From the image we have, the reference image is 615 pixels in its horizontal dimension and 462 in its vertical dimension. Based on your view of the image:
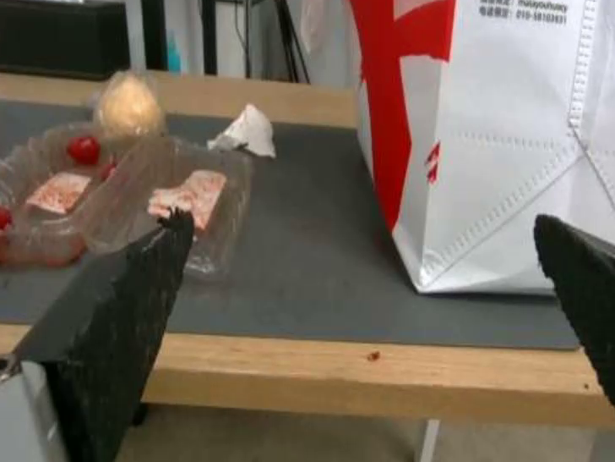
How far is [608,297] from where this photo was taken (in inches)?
3.46

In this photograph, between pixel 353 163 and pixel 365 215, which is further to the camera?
pixel 353 163

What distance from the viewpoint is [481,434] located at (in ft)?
3.992

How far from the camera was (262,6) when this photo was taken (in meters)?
2.304

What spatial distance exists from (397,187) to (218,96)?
0.492 m

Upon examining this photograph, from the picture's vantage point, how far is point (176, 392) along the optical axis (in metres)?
0.266

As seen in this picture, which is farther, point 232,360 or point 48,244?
point 48,244

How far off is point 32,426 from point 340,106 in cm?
69.6

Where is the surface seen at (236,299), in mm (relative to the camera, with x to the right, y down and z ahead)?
(-51, 37, 303)

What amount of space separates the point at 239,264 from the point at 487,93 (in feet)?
0.686

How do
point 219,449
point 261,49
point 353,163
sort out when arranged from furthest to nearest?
1. point 261,49
2. point 219,449
3. point 353,163

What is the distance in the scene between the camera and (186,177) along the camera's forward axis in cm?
44.5

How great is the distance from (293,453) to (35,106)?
87.2 centimetres

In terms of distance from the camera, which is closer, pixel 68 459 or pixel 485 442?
pixel 68 459

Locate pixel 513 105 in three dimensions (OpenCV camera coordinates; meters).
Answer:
(0.140, -0.064, 0.268)

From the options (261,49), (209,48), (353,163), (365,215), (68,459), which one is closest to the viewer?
(68,459)

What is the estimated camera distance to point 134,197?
40.4 cm

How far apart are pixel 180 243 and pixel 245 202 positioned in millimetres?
291

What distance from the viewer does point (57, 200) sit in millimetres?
383

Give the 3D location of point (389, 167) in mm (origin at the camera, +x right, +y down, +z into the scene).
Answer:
(65, -37, 318)

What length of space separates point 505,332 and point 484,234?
0.057 meters

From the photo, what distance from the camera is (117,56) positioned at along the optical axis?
816 millimetres

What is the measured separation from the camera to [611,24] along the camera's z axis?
10.01 inches
